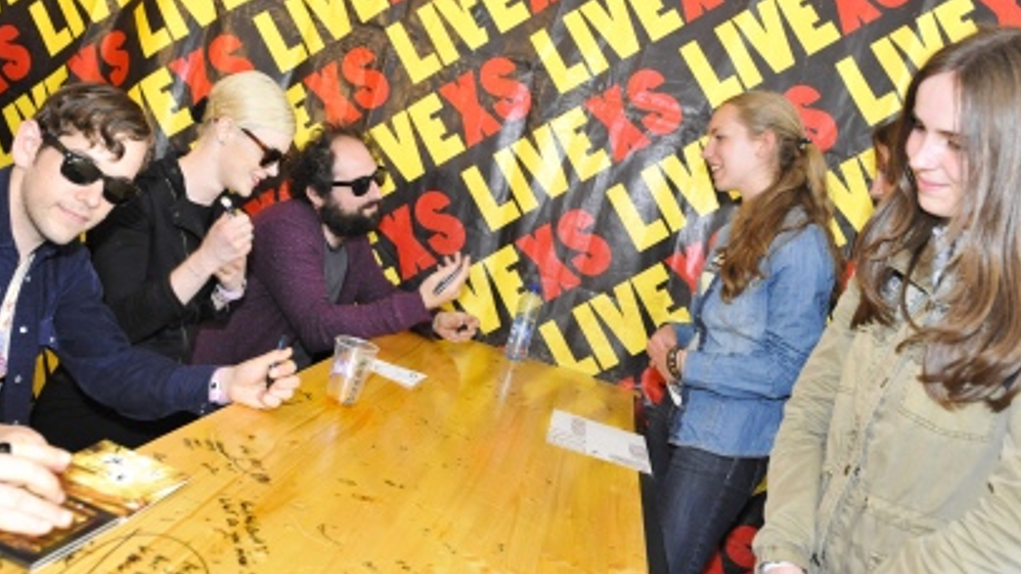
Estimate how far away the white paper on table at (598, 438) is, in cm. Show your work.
Endpoints: (548, 425), (649, 457)
Physical size ~ 26.3 cm
Size in pixels = sqrt((649 - 548)**2 + (457 - 425)**2) = 106 px
Focal length ~ 960 px
Distance from the camera = focal length * physical size / size in pixels = 960 * 26.3 / 106 = 238.2 cm
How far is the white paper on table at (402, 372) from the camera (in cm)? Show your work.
Endpoints: (372, 363), (424, 380)
Physical size ~ 14.7 cm
Size in pixels = sqrt((424 - 372)**2 + (380 - 363)**2) = 55 px
Distance from the camera = focal length * physical size / size in pixels = 960 * 14.7 / 55 = 256.6 cm
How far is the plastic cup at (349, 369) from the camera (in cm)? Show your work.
Endpoints: (357, 337), (343, 404)
Physical size ~ 15.1 cm
Size in pixels = sqrt((357 - 343)**2 + (404 - 337)**2) = 68 px
Distance from the camera = focal length * physical size / size in pixels = 960 * 15.1 / 68 = 213.2 cm
